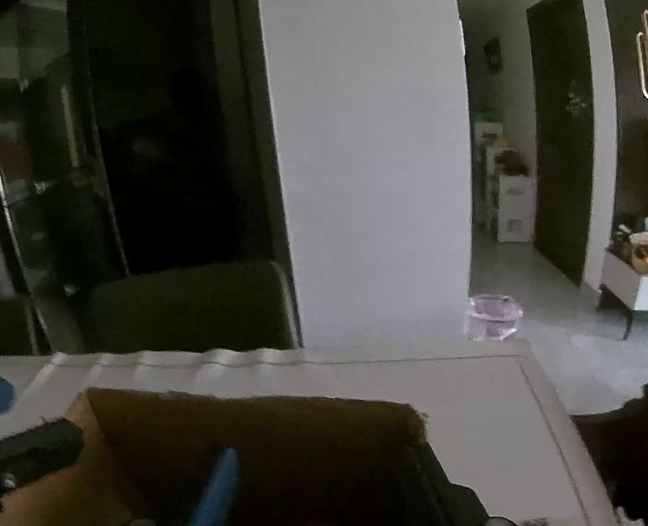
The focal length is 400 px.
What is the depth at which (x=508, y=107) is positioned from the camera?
3252 mm

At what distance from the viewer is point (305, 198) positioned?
1.238 meters

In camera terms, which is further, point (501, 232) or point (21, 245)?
point (501, 232)

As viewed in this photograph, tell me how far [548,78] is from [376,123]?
2260 millimetres

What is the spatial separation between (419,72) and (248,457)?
115.9 centimetres

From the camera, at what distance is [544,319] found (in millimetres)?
1946

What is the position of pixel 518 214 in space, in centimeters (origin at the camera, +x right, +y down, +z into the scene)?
(162.4, -47.5, 306.6)

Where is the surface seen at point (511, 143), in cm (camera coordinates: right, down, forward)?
(171.4, -119.4, 330.8)

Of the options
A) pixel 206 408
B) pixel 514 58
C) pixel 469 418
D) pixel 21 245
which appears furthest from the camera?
pixel 514 58

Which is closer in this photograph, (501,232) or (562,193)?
(562,193)

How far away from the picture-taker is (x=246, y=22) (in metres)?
1.053

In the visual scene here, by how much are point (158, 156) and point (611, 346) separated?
7.366 feet

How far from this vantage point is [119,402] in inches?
8.99

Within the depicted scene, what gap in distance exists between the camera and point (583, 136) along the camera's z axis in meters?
2.099

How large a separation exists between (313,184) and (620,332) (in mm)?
1833

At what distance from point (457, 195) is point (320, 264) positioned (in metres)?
0.501

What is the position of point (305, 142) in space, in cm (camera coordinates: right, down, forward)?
(-5.6, -37.3, 117.8)

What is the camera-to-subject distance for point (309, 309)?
137.5cm

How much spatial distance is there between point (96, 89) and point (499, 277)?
2.548 meters

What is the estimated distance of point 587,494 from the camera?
9.87 inches

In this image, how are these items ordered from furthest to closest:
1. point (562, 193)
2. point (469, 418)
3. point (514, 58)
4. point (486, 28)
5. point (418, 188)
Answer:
point (486, 28), point (514, 58), point (562, 193), point (418, 188), point (469, 418)

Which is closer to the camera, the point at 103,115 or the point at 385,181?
the point at 385,181

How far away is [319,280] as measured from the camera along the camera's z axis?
1333 millimetres
